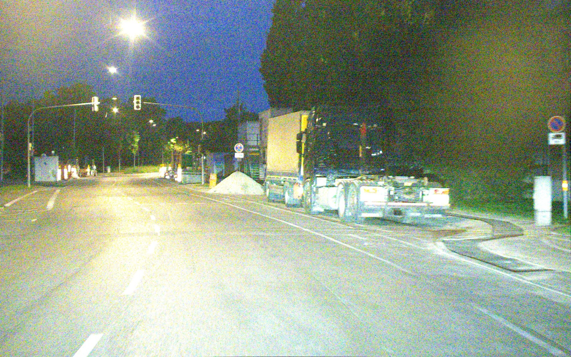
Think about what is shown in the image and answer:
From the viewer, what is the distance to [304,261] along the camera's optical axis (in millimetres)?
17431

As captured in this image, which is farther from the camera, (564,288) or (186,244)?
(186,244)

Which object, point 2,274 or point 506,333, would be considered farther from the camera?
point 2,274

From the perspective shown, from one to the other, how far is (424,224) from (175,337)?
21465 millimetres

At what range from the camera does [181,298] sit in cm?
1229

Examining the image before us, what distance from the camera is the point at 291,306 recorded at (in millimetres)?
11473

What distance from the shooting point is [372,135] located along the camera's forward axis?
3237 centimetres

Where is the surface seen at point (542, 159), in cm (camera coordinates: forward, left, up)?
(3995, -1014, 58)

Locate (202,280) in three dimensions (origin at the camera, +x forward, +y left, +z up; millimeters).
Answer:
(14317, 1147, -1475)

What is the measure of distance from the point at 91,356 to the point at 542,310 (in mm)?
5559

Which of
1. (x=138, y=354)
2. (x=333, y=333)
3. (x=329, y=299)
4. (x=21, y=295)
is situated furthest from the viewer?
(x=21, y=295)

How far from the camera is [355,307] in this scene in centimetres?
1152

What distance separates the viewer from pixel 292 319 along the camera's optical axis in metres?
10.3

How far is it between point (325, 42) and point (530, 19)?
85.5 feet

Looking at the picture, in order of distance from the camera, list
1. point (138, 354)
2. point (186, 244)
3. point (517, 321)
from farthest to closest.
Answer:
1. point (186, 244)
2. point (517, 321)
3. point (138, 354)

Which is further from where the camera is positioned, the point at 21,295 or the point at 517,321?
the point at 21,295

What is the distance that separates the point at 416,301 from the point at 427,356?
12.4 feet

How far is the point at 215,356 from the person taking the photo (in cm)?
844

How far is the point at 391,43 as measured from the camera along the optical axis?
159 feet

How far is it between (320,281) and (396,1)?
131 feet

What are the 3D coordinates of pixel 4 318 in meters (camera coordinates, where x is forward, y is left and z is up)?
(11.03, 3.03, -1.55)

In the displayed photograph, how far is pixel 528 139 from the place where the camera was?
35.9 meters

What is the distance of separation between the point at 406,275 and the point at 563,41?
24655 millimetres
